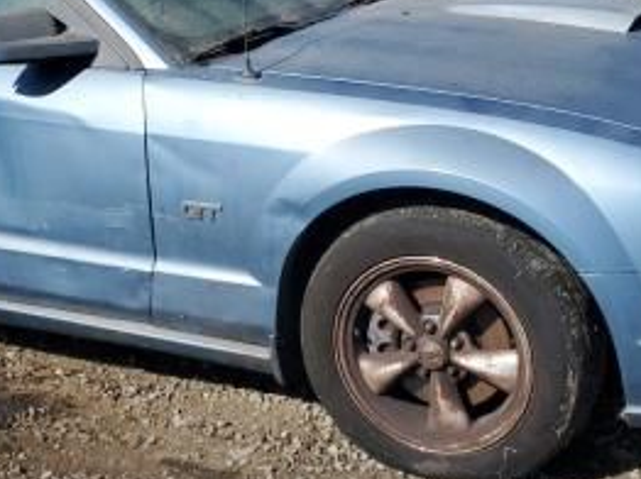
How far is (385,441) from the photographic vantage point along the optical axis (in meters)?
3.51

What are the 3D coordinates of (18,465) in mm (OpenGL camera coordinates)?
(-877, -657, -3703)

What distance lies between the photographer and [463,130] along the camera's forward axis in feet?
10.7

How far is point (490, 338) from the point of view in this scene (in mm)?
3364

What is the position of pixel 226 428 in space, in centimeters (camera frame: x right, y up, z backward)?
(-29, -57, -389)

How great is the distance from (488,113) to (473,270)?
0.39 metres

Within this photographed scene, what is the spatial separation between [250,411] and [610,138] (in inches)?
57.8

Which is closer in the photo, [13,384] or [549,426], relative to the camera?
[549,426]

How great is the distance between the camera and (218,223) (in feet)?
11.6

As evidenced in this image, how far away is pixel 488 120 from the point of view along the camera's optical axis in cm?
324

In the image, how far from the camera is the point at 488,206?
10.7 feet

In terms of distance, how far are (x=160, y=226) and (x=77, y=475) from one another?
29.5 inches

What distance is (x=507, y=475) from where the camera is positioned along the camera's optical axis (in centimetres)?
338

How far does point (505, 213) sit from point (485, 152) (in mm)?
164

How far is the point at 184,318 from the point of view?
3.70m

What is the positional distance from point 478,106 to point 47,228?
1.33 m

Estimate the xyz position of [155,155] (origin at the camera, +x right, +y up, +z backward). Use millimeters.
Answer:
(-456, 233, -3555)

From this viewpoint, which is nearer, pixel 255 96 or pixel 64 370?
pixel 255 96

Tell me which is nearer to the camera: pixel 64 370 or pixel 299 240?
pixel 299 240

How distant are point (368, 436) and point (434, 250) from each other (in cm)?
58

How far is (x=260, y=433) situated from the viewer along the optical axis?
3.85m
